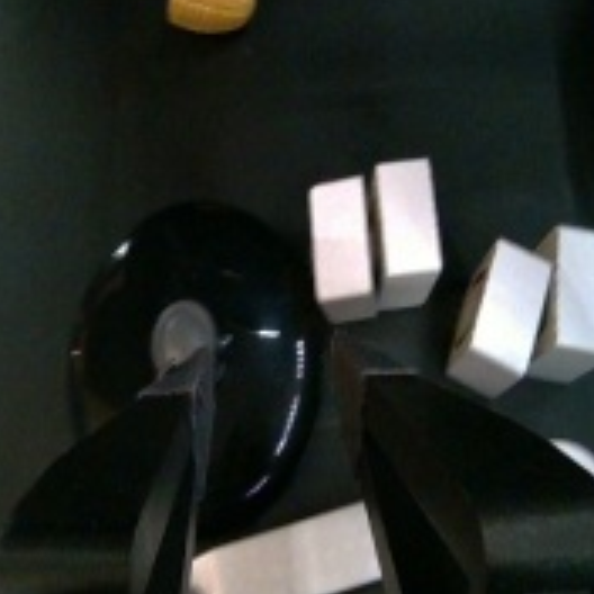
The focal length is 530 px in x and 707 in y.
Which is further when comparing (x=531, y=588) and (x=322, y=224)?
(x=322, y=224)

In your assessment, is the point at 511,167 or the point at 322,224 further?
the point at 511,167

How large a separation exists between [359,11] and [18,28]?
0.618ft

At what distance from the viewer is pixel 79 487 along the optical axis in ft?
0.265

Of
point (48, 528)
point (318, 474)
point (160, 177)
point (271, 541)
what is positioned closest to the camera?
point (48, 528)

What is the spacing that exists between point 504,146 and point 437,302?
7.0cm

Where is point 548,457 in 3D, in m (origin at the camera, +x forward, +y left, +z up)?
(0.085, -0.039, -0.019)

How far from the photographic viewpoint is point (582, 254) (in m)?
0.213

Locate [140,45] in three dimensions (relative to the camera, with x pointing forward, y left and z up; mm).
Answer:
(279, 85, 102)

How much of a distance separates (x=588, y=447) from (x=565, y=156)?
0.102 meters

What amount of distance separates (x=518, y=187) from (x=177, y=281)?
0.161m

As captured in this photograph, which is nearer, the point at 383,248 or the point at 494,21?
the point at 383,248

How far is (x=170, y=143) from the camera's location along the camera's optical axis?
0.862 ft

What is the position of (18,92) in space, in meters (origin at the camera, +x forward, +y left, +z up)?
(0.271, 0.149, 0.082)

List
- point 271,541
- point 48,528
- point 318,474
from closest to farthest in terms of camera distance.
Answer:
point 48,528 → point 271,541 → point 318,474

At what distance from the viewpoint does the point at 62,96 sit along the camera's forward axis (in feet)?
0.889

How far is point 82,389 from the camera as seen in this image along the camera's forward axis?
0.220 metres

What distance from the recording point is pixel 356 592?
0.192 meters

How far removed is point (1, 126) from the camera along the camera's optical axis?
0.872ft

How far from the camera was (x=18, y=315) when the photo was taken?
23.7 centimetres

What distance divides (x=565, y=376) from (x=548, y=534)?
0.558ft

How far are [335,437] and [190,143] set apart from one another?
0.129m

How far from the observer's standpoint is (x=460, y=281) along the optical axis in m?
0.245
